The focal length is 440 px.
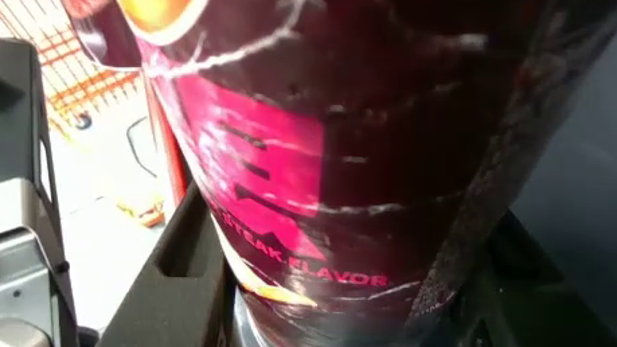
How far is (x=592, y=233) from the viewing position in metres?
0.188

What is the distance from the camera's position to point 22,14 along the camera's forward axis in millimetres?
643

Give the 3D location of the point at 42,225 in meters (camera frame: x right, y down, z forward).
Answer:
(-0.216, 0.042, 0.354)

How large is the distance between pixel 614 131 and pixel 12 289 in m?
0.416

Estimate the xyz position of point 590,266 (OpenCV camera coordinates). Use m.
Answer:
(0.116, 0.038, 0.182)

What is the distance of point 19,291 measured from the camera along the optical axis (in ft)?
1.118

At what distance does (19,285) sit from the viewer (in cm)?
34.3

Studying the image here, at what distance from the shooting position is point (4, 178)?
36.4 centimetres

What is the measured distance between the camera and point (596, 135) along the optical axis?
21.0 cm

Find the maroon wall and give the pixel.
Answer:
[386,117]

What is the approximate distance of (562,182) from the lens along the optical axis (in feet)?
0.658

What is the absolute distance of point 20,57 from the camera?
441mm

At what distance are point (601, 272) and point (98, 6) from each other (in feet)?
0.789

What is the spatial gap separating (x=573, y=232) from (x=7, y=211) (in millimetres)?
384
